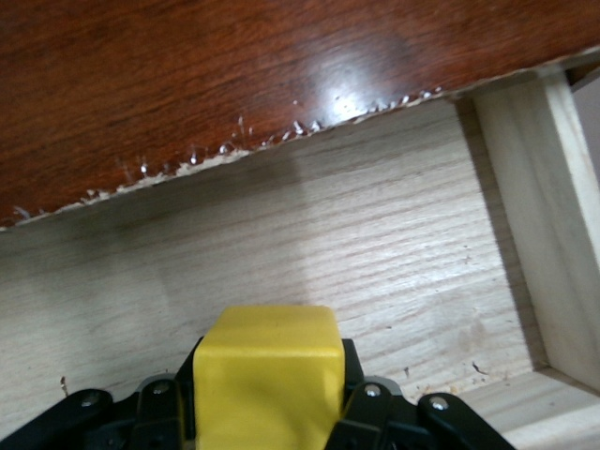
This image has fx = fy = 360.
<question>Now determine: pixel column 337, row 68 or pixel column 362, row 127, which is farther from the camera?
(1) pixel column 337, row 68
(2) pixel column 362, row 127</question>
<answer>(2) pixel column 362, row 127</answer>
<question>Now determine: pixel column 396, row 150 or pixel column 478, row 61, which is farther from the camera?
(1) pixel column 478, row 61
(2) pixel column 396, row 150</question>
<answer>(2) pixel column 396, row 150</answer>
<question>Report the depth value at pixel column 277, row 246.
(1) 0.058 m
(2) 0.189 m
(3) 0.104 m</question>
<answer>(2) 0.189 m</answer>
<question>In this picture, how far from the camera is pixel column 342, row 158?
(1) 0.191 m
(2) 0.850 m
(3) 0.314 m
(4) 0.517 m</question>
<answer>(1) 0.191 m</answer>
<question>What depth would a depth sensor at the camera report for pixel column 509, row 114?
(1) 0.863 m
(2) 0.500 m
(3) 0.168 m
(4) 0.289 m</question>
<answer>(3) 0.168 m</answer>
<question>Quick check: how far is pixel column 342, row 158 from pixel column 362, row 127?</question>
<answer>0.020 m.</answer>
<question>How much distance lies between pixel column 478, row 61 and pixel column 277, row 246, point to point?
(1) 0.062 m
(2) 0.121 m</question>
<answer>(2) 0.121 m</answer>
